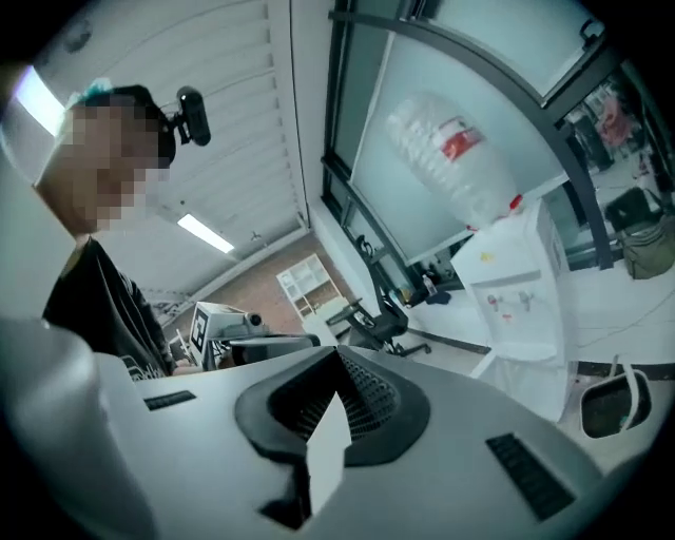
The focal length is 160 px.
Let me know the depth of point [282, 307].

Estimated at 334cm.

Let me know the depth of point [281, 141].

Estimated at 163cm.

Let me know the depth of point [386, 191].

Estimated at 146cm.

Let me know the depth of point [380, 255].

Estimated at 227cm.

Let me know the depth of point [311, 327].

Estimated at 294cm.

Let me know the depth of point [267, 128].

Estimated at 136cm.

